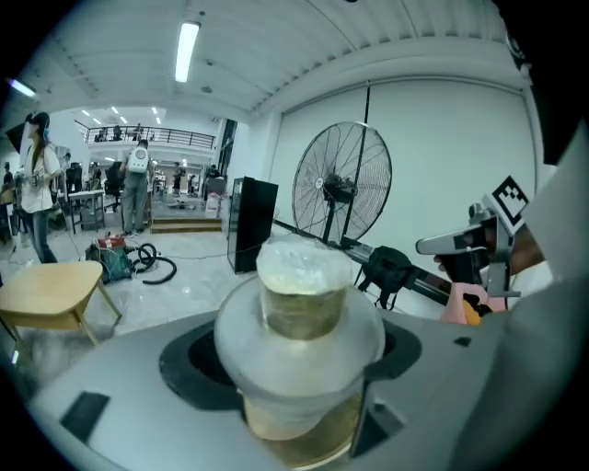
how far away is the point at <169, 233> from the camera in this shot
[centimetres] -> 218.0 centimetres
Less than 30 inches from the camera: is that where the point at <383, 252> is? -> no
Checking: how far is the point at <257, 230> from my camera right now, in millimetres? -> 1586 millimetres
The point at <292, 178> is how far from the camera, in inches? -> 93.2 inches
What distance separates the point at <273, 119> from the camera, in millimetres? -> 2481 millimetres
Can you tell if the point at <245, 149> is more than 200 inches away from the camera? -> no
